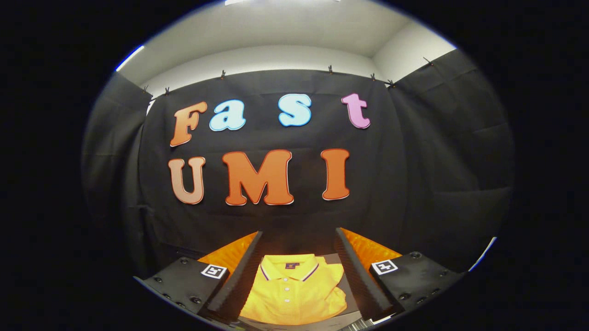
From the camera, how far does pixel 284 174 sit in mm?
813

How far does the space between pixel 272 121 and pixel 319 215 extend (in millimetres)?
699

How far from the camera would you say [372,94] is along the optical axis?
954mm

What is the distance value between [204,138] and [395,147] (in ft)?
4.210

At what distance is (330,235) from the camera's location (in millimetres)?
816

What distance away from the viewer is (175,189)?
753mm

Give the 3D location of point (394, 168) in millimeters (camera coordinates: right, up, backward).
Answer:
(644, 28, -875)

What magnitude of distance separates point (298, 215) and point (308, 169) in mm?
301

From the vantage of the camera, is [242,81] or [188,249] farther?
[242,81]

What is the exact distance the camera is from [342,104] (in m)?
0.908

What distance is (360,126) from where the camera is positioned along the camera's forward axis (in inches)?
35.25

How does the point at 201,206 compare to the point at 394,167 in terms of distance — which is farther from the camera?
the point at 394,167

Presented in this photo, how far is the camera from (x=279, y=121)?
0.869m

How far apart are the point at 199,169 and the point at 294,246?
77.4 centimetres

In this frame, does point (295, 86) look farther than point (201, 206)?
Yes

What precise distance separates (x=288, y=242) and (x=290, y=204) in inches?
10.50

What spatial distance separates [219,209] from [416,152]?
134.8 centimetres

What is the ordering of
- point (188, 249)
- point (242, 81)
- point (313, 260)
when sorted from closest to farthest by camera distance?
point (313, 260)
point (188, 249)
point (242, 81)

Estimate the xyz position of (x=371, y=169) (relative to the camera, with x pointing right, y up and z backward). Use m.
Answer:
(0.453, 0.012, -0.870)

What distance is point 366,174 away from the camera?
0.864 m

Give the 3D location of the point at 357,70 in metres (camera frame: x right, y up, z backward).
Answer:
(0.616, 1.224, -1.144)

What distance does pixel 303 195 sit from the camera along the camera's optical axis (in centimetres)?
81.3

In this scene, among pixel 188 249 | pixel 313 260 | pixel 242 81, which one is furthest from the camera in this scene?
pixel 242 81
